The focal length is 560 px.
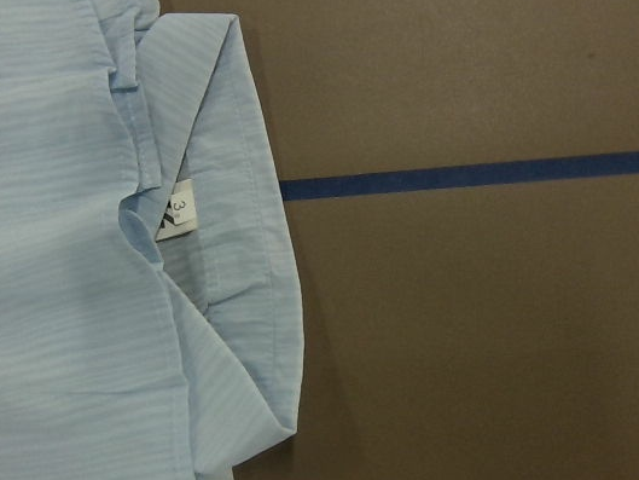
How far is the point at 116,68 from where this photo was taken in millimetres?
277

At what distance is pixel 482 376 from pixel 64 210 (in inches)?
8.15

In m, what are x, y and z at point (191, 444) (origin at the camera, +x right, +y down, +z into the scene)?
(-0.056, 0.089, 0.243)

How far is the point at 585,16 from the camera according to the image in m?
0.261

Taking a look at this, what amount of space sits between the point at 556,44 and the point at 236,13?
154 millimetres

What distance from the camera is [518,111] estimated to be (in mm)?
257

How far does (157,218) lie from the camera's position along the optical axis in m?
0.264

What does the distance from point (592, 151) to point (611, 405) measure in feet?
0.355

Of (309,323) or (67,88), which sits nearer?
(309,323)

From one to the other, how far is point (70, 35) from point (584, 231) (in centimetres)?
26.7

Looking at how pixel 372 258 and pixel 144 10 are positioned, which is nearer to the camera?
pixel 372 258

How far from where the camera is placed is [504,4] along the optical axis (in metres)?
0.266

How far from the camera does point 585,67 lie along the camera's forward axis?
257 millimetres

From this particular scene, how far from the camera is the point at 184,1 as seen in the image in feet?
0.934

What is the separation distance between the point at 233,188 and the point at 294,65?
6.8 centimetres

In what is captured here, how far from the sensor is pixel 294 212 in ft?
0.851

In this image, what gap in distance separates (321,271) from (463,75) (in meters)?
0.113

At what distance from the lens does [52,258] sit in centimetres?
26.3

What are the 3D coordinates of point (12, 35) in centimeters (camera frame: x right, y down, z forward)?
(-16.2, -10.8, 28.8)

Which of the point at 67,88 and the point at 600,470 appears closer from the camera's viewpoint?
the point at 600,470

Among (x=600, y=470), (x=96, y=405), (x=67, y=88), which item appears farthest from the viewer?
(x=67, y=88)

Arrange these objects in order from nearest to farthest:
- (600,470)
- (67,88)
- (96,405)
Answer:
(600,470), (96,405), (67,88)

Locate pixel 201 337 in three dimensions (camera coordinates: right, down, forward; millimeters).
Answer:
(-53, 44, 250)
